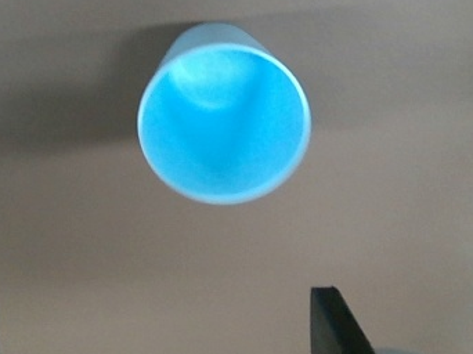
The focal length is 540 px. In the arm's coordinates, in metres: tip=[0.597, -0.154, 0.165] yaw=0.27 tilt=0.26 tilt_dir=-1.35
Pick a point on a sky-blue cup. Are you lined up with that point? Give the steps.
Sky-blue cup: at (224, 111)
Where the gripper would land: (171, 105)
Error right in the image: about 0.031 m
Error up in the image: about -0.011 m
Image right, in the arm's axes = (cos(yaw), sin(yaw)) = (cos(0.27), sin(0.27)) = (0.964, 0.267)
Image up, in the arm's axes = (-sin(yaw), cos(yaw)) = (-0.267, 0.964)
Move = error right * image right + error up * image up = 0.031 * (0.964, 0.267) + (-0.011) * (-0.267, 0.964) = (0.033, -0.002) m
Target = tip + move = (0.597, -0.154) + (0.033, -0.002) = (0.630, -0.156) m
Distance to move = sqrt(0.033^2 + (-0.002)^2) = 0.033 m
Lined up (within 0.02 m)? 0.033 >= 0.02, so no
